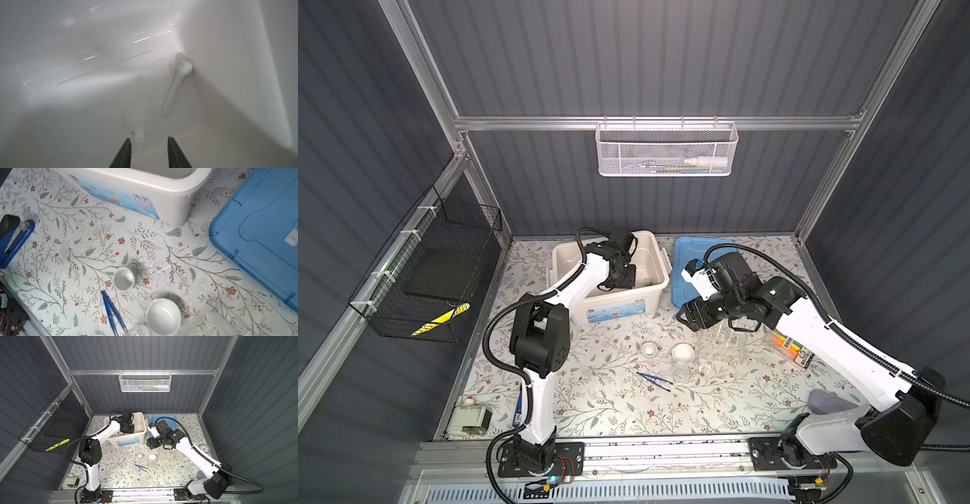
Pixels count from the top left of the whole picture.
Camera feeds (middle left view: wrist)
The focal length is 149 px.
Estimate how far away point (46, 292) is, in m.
0.376
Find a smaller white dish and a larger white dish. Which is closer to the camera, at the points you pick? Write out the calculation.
Smaller white dish: pixel (124, 278), depth: about 32.4 cm
Larger white dish: pixel (163, 316), depth: about 29.1 cm
Comparison: 29.1 < 32.4
Closer to the camera: larger white dish
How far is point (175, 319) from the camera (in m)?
0.277
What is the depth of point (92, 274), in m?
0.352
